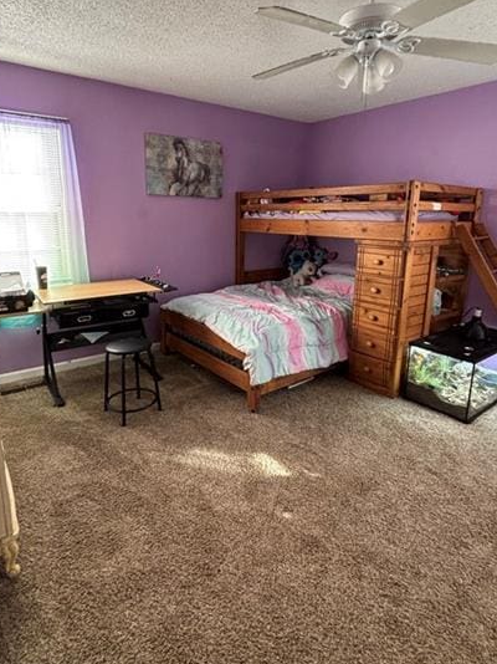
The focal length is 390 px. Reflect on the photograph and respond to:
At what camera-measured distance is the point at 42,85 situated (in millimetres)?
2934

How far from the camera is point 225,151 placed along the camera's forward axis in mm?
4096

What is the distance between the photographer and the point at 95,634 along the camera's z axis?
1472 millimetres

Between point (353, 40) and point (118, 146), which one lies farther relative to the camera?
point (118, 146)

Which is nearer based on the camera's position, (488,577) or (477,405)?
(488,577)

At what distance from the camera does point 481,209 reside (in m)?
3.41

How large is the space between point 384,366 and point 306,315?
0.75 m

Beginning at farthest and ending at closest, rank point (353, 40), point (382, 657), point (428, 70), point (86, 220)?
point (86, 220)
point (428, 70)
point (353, 40)
point (382, 657)

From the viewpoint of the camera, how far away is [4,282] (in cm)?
290

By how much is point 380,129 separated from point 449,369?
2688mm

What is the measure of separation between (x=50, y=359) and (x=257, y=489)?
1.98 m

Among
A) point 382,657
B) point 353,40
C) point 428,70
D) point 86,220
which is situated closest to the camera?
point 382,657

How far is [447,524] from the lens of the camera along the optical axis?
1991 mm

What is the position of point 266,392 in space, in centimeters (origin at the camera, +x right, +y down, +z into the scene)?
(13, 43, 301)

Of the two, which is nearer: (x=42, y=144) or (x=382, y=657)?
(x=382, y=657)

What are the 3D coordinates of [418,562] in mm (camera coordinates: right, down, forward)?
(723, 969, 1786)

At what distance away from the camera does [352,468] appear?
2.37m

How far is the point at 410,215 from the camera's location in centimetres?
278

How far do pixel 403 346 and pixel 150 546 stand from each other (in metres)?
2.28

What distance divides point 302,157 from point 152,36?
2897mm

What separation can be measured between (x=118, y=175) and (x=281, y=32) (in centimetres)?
191

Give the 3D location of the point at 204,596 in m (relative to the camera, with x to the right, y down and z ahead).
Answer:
(-0.17, 1.01, 1.61)

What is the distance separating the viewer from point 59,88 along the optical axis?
9.87 feet
